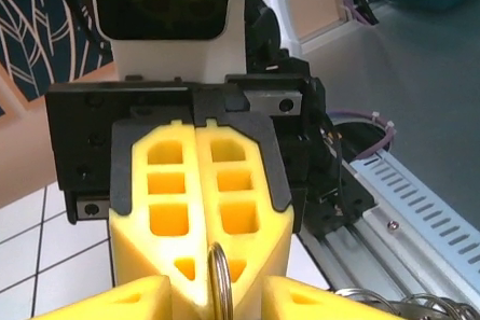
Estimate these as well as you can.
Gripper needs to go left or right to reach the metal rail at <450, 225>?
Right, as far as I can tell.
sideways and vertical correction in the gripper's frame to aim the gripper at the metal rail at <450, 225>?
Go 20.8 cm to the right and 15.9 cm down.
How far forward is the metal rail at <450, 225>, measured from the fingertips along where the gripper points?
23.2 cm.
